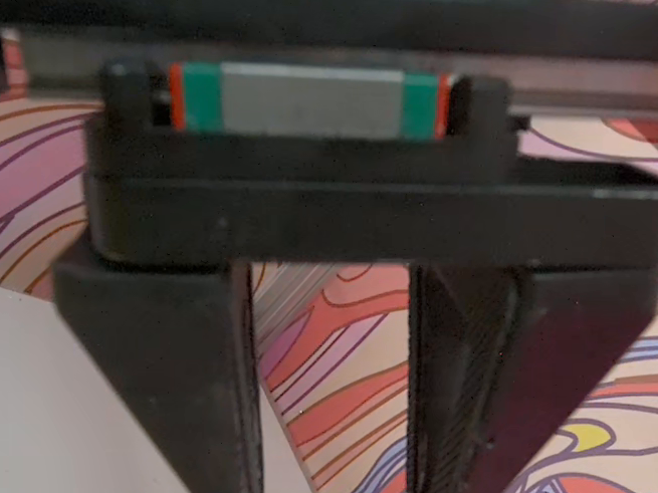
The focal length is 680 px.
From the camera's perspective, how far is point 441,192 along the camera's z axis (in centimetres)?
7.6

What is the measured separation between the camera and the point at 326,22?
71mm

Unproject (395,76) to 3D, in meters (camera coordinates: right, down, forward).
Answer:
(0.007, -0.016, 0.072)

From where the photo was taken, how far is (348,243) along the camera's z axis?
0.077m

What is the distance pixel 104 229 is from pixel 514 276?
1.91 inches

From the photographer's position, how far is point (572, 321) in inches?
3.30

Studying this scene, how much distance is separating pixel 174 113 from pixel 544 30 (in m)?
0.039

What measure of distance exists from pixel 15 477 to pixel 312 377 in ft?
1.177

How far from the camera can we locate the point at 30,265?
59.3 centimetres

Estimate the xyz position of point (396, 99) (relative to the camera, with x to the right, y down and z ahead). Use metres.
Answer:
(0.007, -0.014, 0.073)

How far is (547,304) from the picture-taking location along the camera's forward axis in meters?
0.082

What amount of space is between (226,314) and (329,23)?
0.104 ft

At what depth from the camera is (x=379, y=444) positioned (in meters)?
0.640

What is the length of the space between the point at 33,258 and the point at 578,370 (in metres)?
0.577

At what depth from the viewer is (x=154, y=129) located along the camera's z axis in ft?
0.238

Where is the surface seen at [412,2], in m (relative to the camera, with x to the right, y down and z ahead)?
(0.008, -0.022, 0.071)

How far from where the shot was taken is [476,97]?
0.073 m

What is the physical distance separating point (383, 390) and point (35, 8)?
616 millimetres
